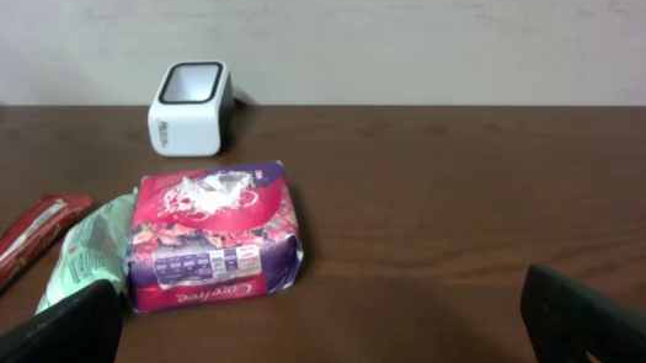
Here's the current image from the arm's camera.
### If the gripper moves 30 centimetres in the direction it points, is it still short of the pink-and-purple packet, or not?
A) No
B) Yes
A

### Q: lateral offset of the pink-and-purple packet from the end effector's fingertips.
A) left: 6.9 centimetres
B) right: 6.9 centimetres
A

